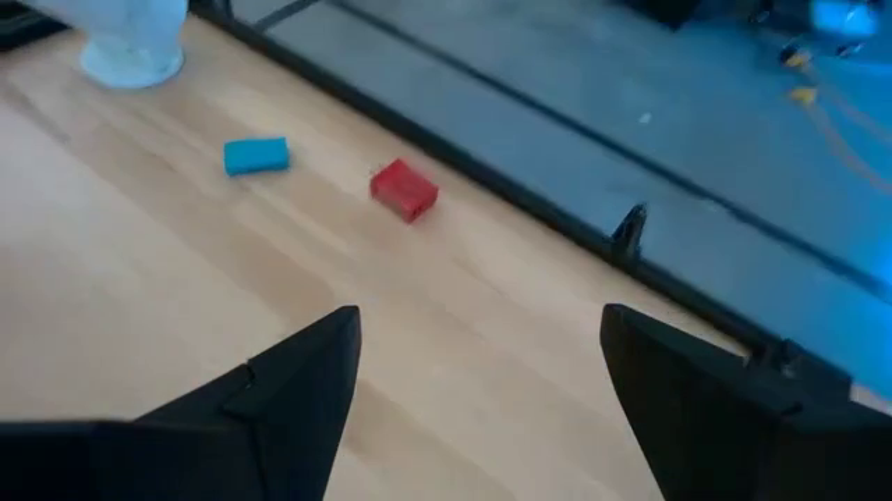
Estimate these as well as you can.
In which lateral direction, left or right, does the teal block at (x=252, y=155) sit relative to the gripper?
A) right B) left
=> B)
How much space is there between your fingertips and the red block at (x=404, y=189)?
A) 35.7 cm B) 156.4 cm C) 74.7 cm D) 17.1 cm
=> A)
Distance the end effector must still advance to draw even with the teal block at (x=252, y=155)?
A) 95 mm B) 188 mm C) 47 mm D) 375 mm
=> D)
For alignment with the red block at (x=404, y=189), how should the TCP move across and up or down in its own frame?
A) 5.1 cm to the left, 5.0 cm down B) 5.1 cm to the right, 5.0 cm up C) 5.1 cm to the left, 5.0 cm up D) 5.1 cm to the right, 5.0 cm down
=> A)
